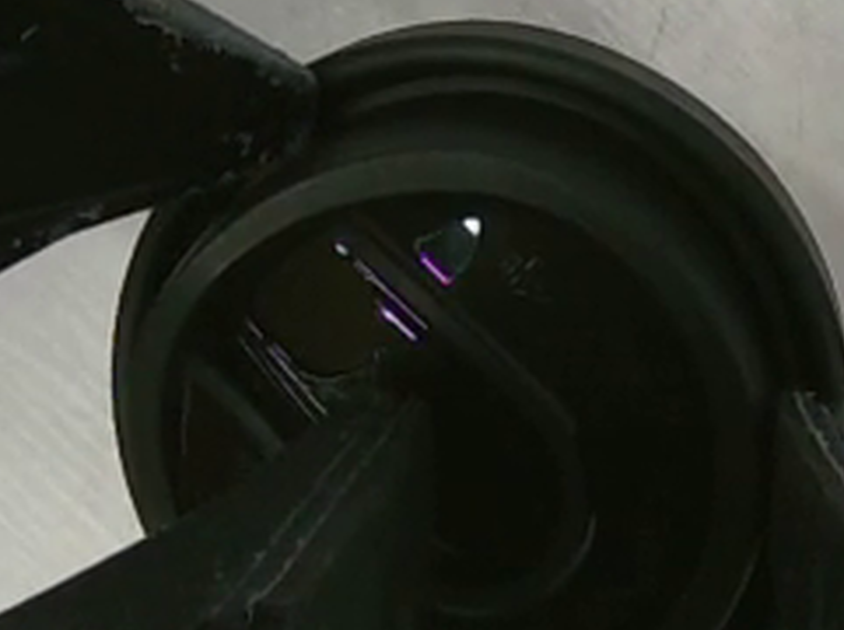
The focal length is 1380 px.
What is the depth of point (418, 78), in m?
0.153
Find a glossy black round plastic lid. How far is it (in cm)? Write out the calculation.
Location: (527, 239)
Endpoints: (274, 179), (768, 625)
Span in the image = √((768 − 274)² + (625 − 179)²) = 666 px
Physical span ≈ 7.0 cm
Depth = focal length × physical span ÷ span in the image = 1380 × 7.0 ÷ 666 = 14.5 cm
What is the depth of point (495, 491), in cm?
14.6
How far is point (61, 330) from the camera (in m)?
0.276
